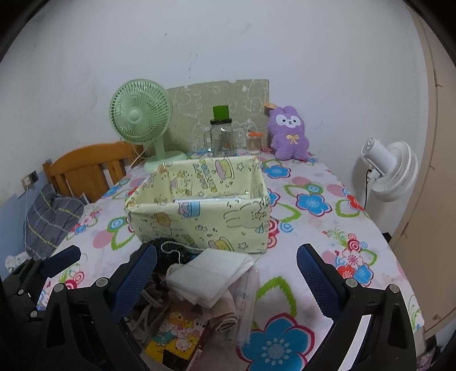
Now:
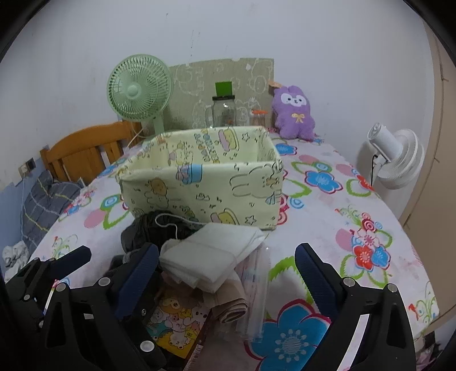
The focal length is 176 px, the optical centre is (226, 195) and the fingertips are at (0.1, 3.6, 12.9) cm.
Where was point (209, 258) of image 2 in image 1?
[207, 280]
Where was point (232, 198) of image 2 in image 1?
[226, 229]
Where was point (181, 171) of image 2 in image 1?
[182, 208]
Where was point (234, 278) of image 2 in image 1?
[227, 296]
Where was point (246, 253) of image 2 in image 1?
[238, 275]
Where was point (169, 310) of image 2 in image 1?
[175, 321]
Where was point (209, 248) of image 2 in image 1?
[207, 272]
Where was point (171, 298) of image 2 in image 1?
[176, 312]
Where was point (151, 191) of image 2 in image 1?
[156, 222]
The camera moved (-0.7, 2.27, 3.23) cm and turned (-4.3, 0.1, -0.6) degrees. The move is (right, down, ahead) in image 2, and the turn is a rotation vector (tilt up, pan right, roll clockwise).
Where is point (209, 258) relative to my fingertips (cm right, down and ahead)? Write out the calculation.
Match in image 1: (207, 280)
Lens distortion: small
Without the rotation = (207, 280) rotated by (4.3, -0.1, 0.6) degrees = (207, 264)
Shift in y = 264 - 258 = 6 px, too small to triangulate
Estimated depth ≈ 13.6 cm
Right of the camera ≈ -1.4 cm
Down from the camera ≈ 5.1 cm
From the fingertips = (right, down, depth) - fingertips = (-1.4, 5.1, 13.6) - (0.1, 3.6, 12.9) = (-1.5, 1.5, 0.7) cm
Is that point where the fingertips would close? maybe
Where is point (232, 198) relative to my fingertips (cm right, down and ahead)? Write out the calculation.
Match in image 1: (226, 229)
Lens distortion: small
Without the rotation = (226, 229) rotated by (4.3, -0.1, 0.6) degrees = (225, 215)
Shift in y = 215 - 198 = 17 px
Pixels from centre = 215 - 195 = 20 px
Depth = (focal length × move down - pixels from centre × move ahead) / shift = (176 × 2.27 - 20 × 3.23) / 17 = (399.52 - 64.6) / 17 = 334.92 / 17 = 19.7 cm
Right of the camera = (x - centre x) × depth / focal length = (232 - 226) × 19.7 / 176 = 0.7 cm
Down from the camera = (y - centre y) × depth / focal length = (198 - 195) × 19.7 / 176 = 0.3 cm
From the fingertips = (right, down, depth) - fingertips = (0.7, 0.3, 19.7) - (0.1, 3.6, 12.9) = (0.6, -3.3, 6.8) cm
Is that point where the fingertips would close? no
